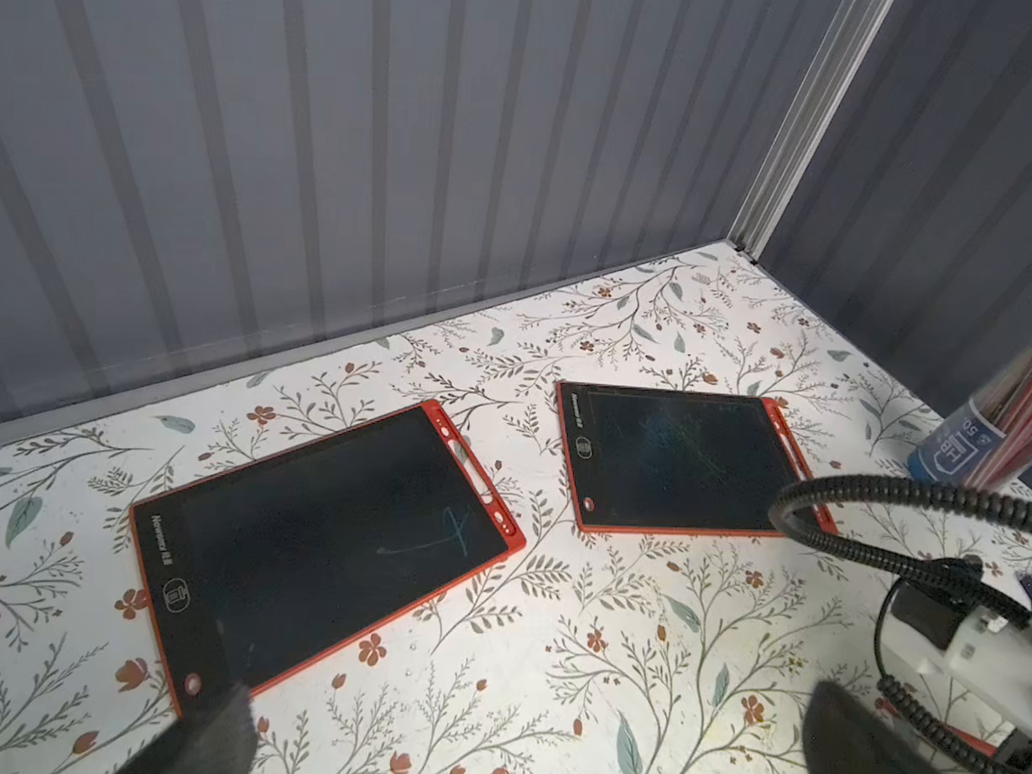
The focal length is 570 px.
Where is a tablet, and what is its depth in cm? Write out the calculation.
Pixel: (315, 542)
Edge pixels: (289, 450), (356, 639)
Apparent size = sqrt((356 - 289)**2 + (639 - 450)**2) = 201 px
True size ~ 13.8 cm
Depth = focal length * true size / apparent size = 570 * 13.8 / 201 = 39.1 cm
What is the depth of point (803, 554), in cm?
44.5
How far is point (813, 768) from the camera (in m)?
0.092
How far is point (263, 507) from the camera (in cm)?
38.3
